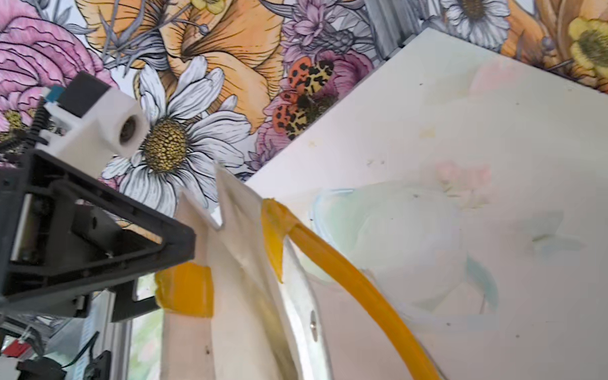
1. What's the depth to the spot at column 135, row 21?
A. 30.2 centimetres
B. 55.0 centimetres
B
2. What's the depth of the spot at column 45, row 52 in this frame?
A. 32.2 centimetres
B. 133.9 centimetres
C. 83.3 centimetres
D. 51.8 centimetres
D
3. How far apart are the spot at column 132, row 21 and the spot at column 135, row 21 in real space, point to point?
0.5 centimetres.
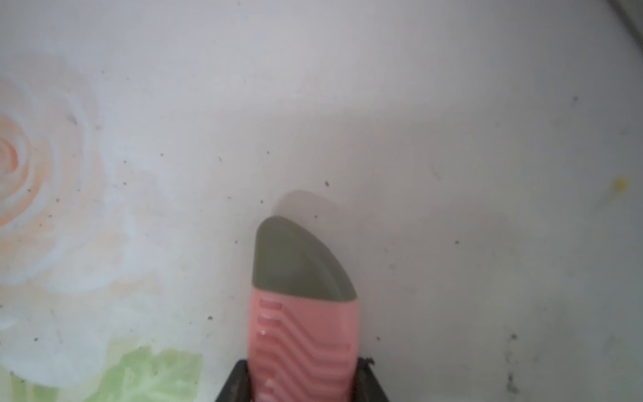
4. What's the depth to the spot at column 475, row 141?
A. 9.8 centimetres
B. 16.5 centimetres
C. 5.8 centimetres
D. 3.5 centimetres
A
5. What's the depth of the spot at column 364, row 79 in this frame?
A. 6.6 centimetres
B. 20.0 centimetres
C. 13.9 centimetres
D. 9.6 centimetres
D
6. How far apart are the spot at column 115, row 14 and the spot at column 501, row 186 in real space, point to point?
A. 14.1 centimetres
B. 84.5 centimetres
C. 25.6 centimetres
D. 46.5 centimetres
A
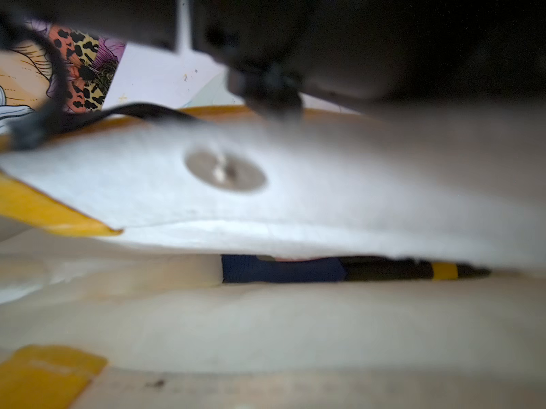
7. What's the depth to the spot at column 39, row 80?
A. 18.6 centimetres
B. 40.3 centimetres
C. 8.6 centimetres
B
8. What's the depth of the spot at column 192, row 389 in this frame?
A. 14.0 centimetres
B. 7.2 centimetres
B
9. How far apart are the spot at column 39, row 80 and the spot at column 179, row 387 in real space, point to point?
A. 57.5 centimetres
B. 110.4 centimetres
A
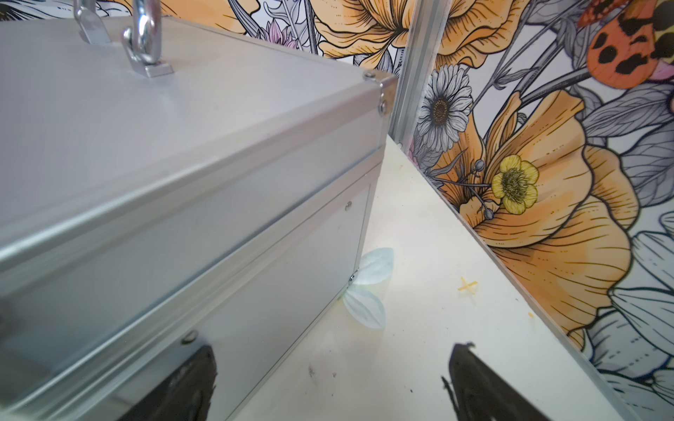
10. What's the depth to the spot at column 523, row 79?
A. 41.2 centimetres
B. 64.2 centimetres
C. 26.4 centimetres
D. 16.9 centimetres
C
11. What's the depth of the spot at column 65, row 361 in this frame?
A. 32.6 centimetres
B. 18.2 centimetres
C. 10.1 centimetres
D. 5.7 centimetres
D
12. How far apart are the spot at column 542, row 267 and the spot at column 65, row 361 in real space, point to point?
A. 37.7 centimetres
B. 65.4 centimetres
C. 21.7 centimetres
D. 12.5 centimetres
A
